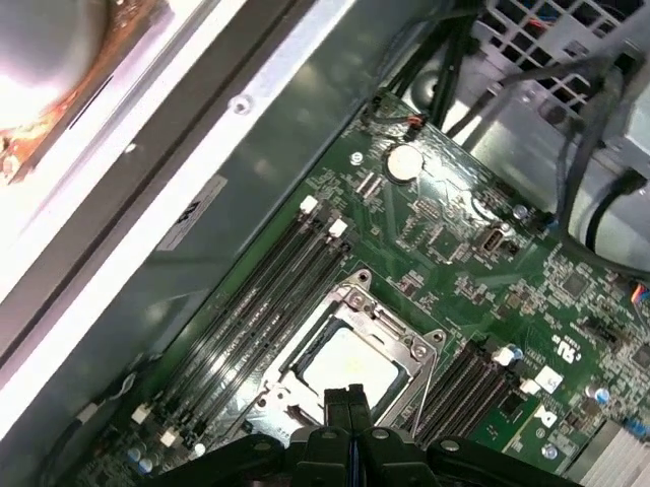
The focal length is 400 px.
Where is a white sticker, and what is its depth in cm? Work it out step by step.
Position in the image: (181, 232)
Edge pixels: (162, 251), (221, 177)
Size in the image = sqrt((221 - 162)^2 + (251 - 177)^2) = 95 px
Real size ≈ 3.0 cm
Depth = focal length * real size / size in the image = 400 * 3.0 / 95 = 12.6 cm
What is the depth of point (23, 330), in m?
0.085
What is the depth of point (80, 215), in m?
0.086
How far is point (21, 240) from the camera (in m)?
0.258
